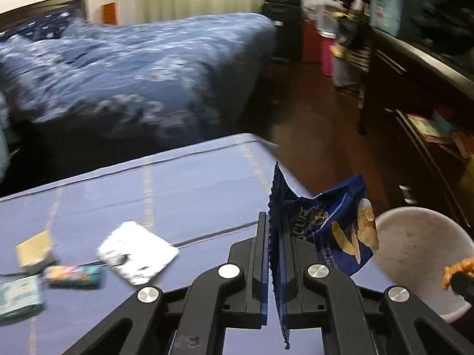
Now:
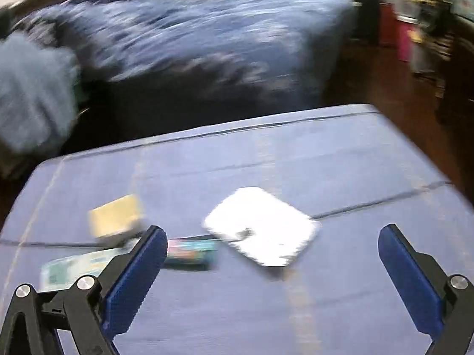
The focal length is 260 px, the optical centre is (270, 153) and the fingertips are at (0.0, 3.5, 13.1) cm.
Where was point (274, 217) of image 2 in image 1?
[144, 245]
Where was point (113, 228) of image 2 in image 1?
[32, 259]
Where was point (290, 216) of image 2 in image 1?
[156, 245]
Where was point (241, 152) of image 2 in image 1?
[132, 189]
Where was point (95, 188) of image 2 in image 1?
[22, 226]
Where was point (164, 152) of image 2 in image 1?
[73, 192]
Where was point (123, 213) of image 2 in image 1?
[39, 246]
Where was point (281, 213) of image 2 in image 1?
[150, 242]
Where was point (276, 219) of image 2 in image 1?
[145, 247]
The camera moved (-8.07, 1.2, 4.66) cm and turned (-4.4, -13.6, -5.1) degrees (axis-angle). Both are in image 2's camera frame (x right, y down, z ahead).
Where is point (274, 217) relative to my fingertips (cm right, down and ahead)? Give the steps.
Match in image 1: (144, 245)
Lens distortion: too large to triangulate
Depth by eye ≈ 22.1 cm
Right of the camera ≈ 0.3 cm
Down from the camera ≈ 5.6 cm
From the fingertips = (right, down, depth) − fingertips = (0.3, 5.6, 22.1) − (0.0, 3.5, 13.1) = (0.3, 2.1, 9.0) cm
Between the fingers? no
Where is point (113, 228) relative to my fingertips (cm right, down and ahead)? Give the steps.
Match in image 1: (32, 259)
Lens distortion: too large to triangulate
Depth by eye ≈ 19.7 cm
Right of the camera ≈ -14.2 cm
Down from the camera ≈ 6.8 cm
From the fingertips = (right, down, depth) − fingertips = (-14.2, 6.8, 19.7) − (0.0, 3.5, 13.1) = (-14.2, 3.3, 6.6) cm
Between the fingers? no
